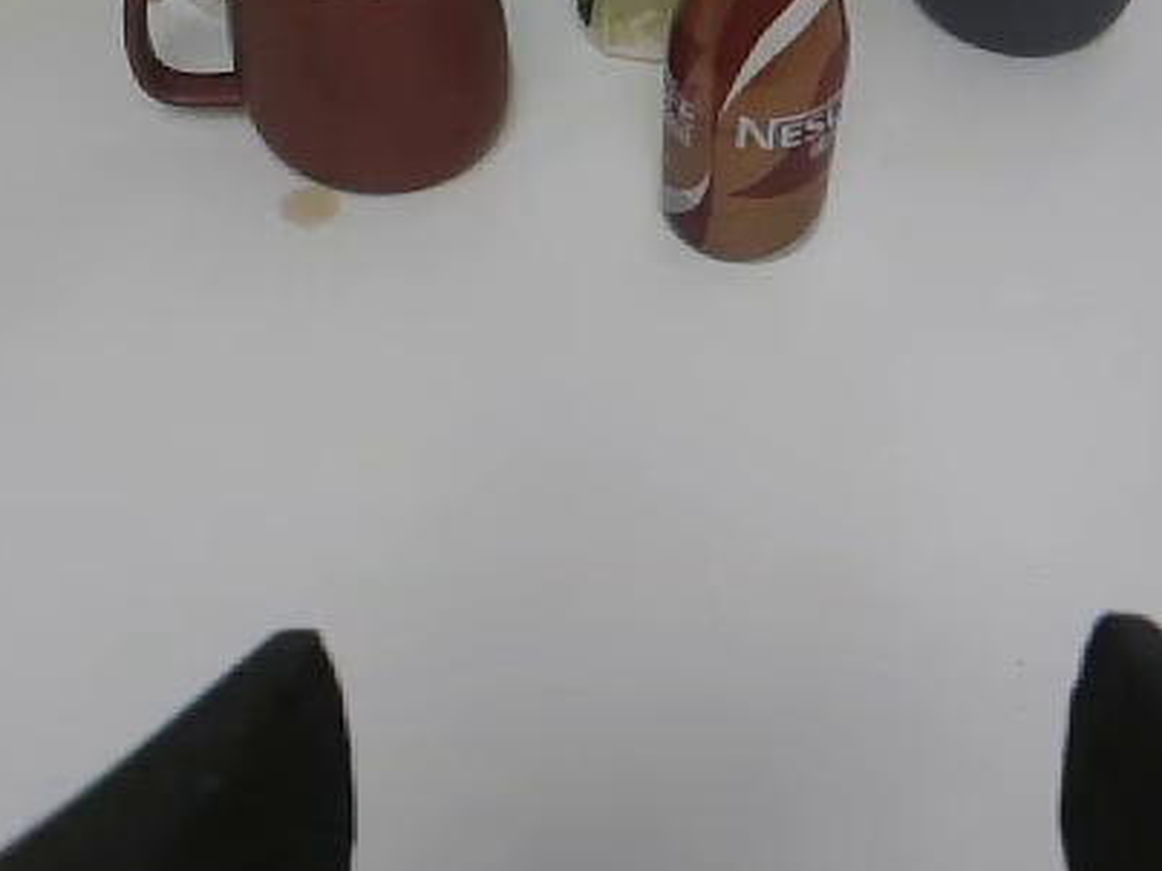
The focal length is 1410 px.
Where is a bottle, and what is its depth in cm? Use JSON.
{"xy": [762, 24], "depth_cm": 40.8}
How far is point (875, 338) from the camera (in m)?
0.454
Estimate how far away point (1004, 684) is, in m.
0.381
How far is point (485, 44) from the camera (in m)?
0.460
